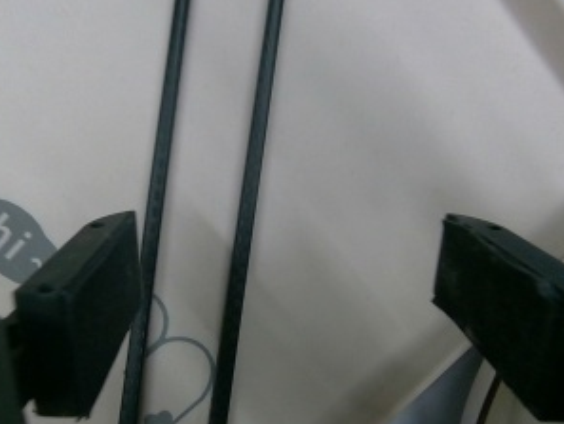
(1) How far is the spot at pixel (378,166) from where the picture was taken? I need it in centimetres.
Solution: 13.8cm
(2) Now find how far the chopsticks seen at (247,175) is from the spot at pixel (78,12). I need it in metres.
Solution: 0.071m
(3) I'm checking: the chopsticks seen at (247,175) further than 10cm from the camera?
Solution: yes
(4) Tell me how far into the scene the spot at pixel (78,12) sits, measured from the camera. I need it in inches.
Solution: 4.7in
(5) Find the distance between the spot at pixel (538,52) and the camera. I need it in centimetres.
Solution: 14.6cm
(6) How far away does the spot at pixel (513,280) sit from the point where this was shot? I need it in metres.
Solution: 0.076m
